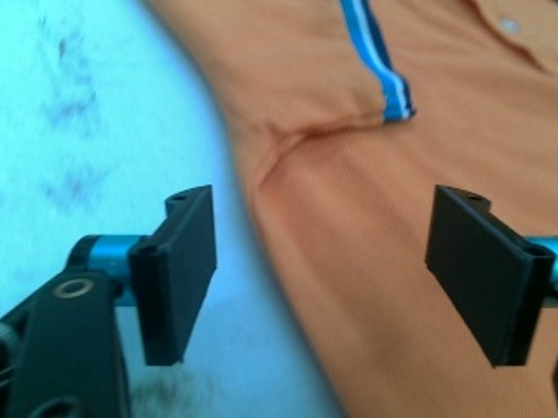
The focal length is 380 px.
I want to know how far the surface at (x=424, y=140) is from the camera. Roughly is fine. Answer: Looks like 0.17 metres.
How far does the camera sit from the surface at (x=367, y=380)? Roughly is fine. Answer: Maybe 0.11 metres.
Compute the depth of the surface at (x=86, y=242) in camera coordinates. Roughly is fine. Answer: Looks like 0.08 metres.
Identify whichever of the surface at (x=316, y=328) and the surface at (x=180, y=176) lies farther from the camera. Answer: The surface at (x=180, y=176) is further.
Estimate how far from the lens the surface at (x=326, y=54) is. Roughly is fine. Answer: 0.18 metres, roughly.
